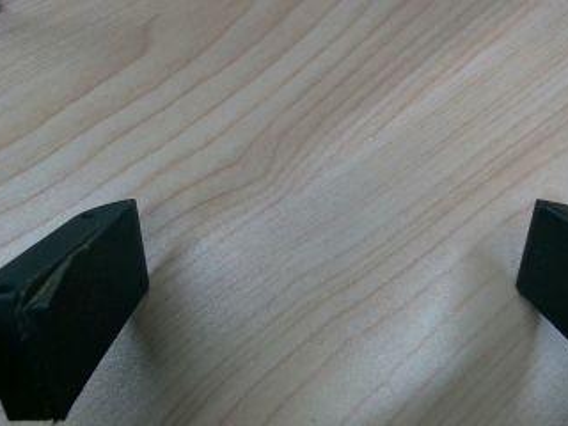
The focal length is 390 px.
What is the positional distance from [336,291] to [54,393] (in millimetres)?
62

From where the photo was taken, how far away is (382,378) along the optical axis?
9.0 cm

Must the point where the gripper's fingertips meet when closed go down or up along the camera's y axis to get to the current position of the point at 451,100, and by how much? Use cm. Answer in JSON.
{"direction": "up", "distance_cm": 3.8}

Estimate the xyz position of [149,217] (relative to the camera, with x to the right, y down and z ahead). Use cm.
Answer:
(-3.7, 0.1, 10.7)

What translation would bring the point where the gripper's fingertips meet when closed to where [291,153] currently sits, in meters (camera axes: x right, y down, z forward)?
(-0.012, -0.020, 0.004)

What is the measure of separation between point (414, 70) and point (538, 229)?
0.232ft

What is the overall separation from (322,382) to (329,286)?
2.3 centimetres

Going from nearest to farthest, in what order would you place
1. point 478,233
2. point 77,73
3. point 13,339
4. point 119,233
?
point 13,339
point 119,233
point 478,233
point 77,73

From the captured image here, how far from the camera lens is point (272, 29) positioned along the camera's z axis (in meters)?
0.135

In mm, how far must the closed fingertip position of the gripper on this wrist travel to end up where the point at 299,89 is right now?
45

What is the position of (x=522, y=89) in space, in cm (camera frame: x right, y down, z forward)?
(7.9, -4.1, 12.3)

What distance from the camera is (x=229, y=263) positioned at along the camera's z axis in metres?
0.102

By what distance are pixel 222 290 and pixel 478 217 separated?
7.3 cm

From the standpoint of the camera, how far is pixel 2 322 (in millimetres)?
57

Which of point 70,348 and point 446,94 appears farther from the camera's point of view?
point 446,94

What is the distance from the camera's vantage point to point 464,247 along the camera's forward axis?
0.102 metres

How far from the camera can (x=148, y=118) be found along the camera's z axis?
0.395ft

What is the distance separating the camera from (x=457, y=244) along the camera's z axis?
0.337ft

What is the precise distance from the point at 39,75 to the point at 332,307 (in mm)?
119

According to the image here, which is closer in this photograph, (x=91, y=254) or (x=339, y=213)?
(x=91, y=254)

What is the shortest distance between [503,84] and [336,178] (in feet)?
0.221

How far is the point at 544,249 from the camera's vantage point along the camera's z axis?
0.257 feet

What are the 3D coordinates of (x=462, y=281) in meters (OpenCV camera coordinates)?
(0.047, 0.018, 0.099)

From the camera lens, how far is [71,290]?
6.6cm

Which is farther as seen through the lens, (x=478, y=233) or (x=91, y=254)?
(x=478, y=233)

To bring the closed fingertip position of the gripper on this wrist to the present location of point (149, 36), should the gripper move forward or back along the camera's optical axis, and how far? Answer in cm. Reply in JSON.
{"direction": "forward", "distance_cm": 2.3}

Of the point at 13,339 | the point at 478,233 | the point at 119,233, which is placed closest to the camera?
the point at 13,339
